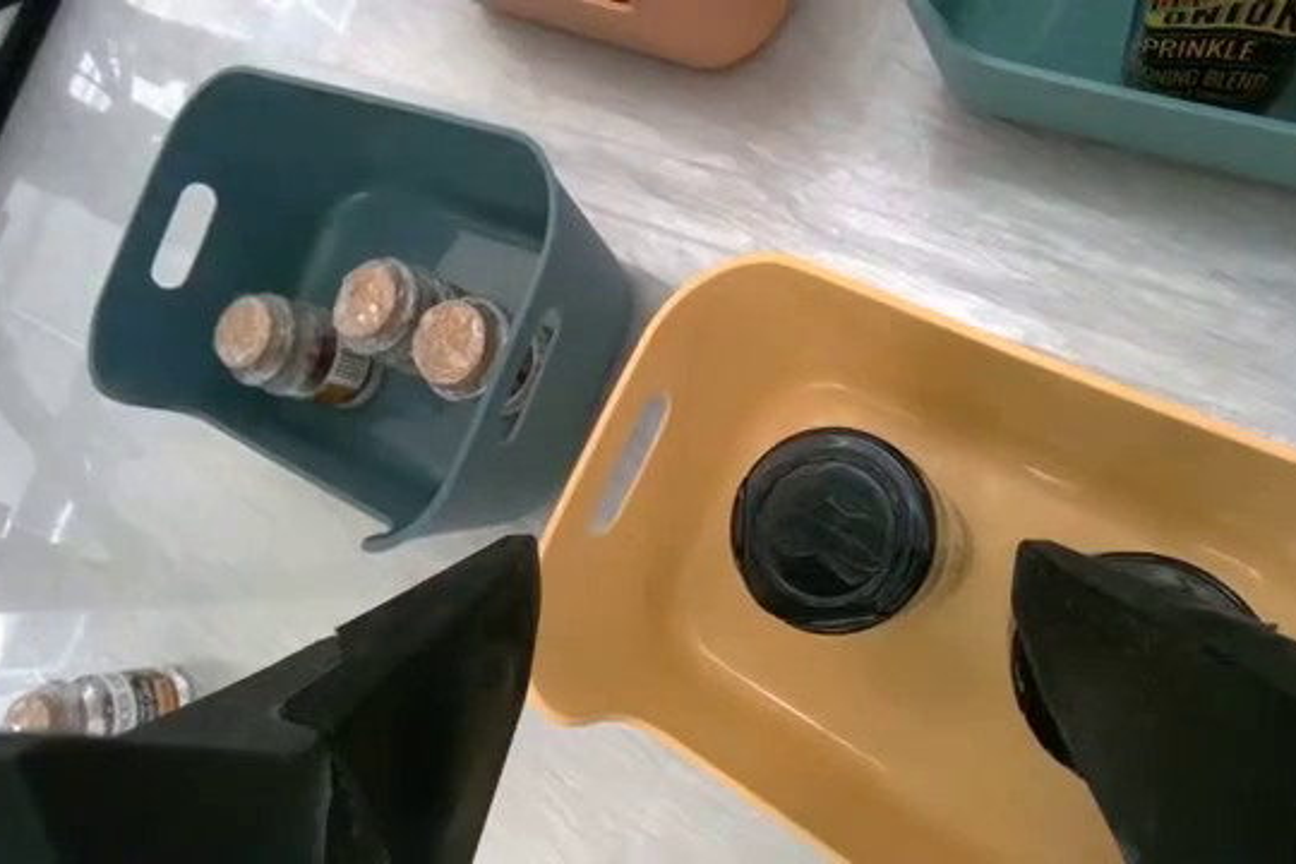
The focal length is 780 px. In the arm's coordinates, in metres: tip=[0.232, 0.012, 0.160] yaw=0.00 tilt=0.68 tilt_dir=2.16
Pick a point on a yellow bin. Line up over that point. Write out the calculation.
Yellow bin: pixel (860, 728)
Going straight down, the gripper lands at: (866, 573)
Offset right in the image ~ -0.026 m
Offset up in the image ~ -0.047 m
Image right, in the arm's axes = (cos(yaw), sin(yaw)) = (cos(0.00), sin(0.00)) = (1.000, 0.000)
Image up, in the arm's axes = (-sin(yaw), cos(yaw)) = (0.000, 1.000)
Move = offset right * image right + offset up * image up = -0.026 * (1.000, 0.000) + (-0.047) * (0.000, 1.000) = (-0.026, -0.047) m
Target = tip + move = (0.232, 0.012) + (-0.026, -0.047) = (0.206, -0.035) m
Distance to move = sqrt((-0.026)**2 + (-0.047)**2) = 0.054 m
Lined up before the move (within 0.02 m)? 0.054 >= 0.02, so no
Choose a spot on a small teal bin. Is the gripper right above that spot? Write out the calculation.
Small teal bin: pixel (354, 178)
Going straight down, the gripper lands at: (866, 573)
Offset right in the image ~ -0.251 m
Offset up in the image ~ 0.184 m
Image right, in the arm's axes = (cos(yaw), sin(yaw)) = (cos(0.00), sin(0.00)) = (1.000, 0.000)
Image up, in the arm's axes = (-sin(yaw), cos(yaw)) = (0.000, 1.000)
Move = offset right * image right + offset up * image up = -0.251 * (1.000, 0.000) + 0.184 * (0.000, 1.000) = (-0.251, 0.184) m
Target = tip + move = (0.232, 0.012) + (-0.251, 0.184) = (-0.019, 0.196) m
Distance to move = sqrt((-0.251)**2 + 0.184**2) = 0.311 m
Lined up (within 0.02 m)? 0.311 >= 0.02, so no
